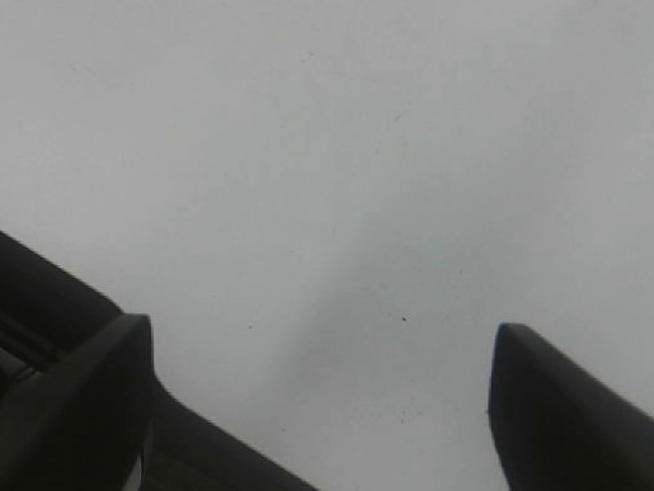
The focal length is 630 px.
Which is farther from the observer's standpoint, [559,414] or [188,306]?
[188,306]

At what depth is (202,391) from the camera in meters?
0.330

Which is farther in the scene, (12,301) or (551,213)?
(551,213)

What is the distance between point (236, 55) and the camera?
1.086 feet

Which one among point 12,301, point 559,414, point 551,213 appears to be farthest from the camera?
point 551,213

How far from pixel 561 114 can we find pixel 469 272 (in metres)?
0.106

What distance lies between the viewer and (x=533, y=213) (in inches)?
14.10

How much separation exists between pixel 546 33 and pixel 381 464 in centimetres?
25.6

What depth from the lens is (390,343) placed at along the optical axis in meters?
0.344

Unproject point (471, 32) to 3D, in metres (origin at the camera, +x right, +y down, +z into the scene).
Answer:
(0.082, -0.121, 0.352)

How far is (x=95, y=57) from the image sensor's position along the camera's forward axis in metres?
0.321

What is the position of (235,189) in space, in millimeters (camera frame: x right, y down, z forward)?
(-48, -29, 332)

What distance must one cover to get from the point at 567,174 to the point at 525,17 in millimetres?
94

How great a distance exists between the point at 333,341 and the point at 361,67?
0.149 metres

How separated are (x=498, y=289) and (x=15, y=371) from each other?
24.9cm

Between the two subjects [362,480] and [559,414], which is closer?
[559,414]

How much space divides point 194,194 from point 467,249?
15.1 centimetres

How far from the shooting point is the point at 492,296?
353mm

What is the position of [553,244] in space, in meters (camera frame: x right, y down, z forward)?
(0.127, -0.001, 0.360)

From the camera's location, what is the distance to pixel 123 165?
1.065 feet

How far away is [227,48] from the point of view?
330 millimetres

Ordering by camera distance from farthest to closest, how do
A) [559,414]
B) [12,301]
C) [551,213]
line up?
[551,213]
[12,301]
[559,414]

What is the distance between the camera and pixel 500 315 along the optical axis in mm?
354
